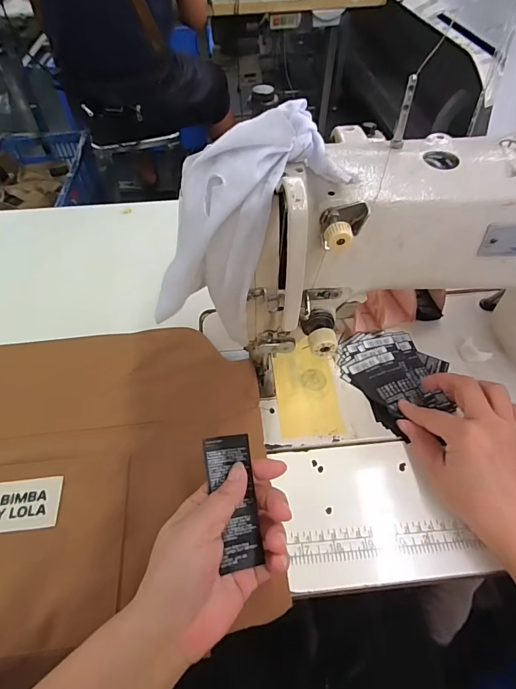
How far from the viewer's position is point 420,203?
0.228m

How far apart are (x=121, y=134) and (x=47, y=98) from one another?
0.707 meters

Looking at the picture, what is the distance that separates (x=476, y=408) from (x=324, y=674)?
34.1 centimetres

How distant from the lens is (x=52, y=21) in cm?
102.9

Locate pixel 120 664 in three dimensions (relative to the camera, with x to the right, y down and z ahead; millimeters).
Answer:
(-77, 180, 220)

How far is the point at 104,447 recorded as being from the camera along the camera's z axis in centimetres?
36.1

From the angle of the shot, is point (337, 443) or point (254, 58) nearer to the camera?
point (337, 443)

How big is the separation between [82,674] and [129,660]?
0.096ft

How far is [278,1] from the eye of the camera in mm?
1447

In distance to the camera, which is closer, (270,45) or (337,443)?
(337,443)

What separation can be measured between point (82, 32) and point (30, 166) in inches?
26.32

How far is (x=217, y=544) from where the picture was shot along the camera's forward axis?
10.02 inches

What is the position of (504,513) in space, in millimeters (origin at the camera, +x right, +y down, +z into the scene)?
(177, 121, 282)

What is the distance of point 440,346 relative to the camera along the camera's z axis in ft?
1.400

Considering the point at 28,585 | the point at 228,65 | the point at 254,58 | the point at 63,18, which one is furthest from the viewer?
the point at 254,58

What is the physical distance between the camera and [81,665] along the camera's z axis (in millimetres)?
225

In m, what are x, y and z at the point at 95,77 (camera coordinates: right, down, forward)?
(-0.464, -0.762, 1.121)

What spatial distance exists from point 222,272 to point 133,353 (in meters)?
0.197

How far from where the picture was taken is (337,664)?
428 mm

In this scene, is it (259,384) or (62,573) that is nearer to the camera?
(62,573)

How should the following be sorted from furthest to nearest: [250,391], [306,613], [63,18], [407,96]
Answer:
[63,18], [306,613], [250,391], [407,96]

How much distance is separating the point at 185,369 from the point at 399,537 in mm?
242

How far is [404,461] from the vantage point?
1.149 ft
